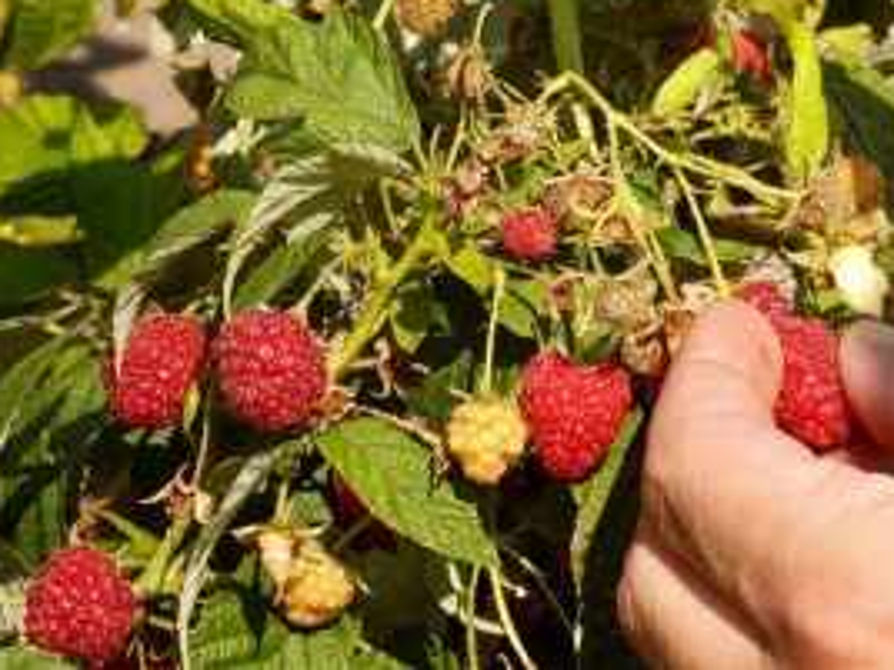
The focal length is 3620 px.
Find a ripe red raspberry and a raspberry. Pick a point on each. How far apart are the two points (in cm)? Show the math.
Ripe red raspberry: at (812, 385), depth ≈ 60.7 cm
Raspberry: at (572, 411), depth ≈ 58.4 cm
Offset across the image ≈ 3.9 cm
Depth offset = 60.7 − 58.4 = 2.3 cm
Total distance = √(offset across the image² + depth offset²) = √(3.9² + 2.3²) = 4.5 cm
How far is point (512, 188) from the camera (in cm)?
61.1
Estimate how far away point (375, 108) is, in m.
0.597
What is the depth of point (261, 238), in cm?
61.5
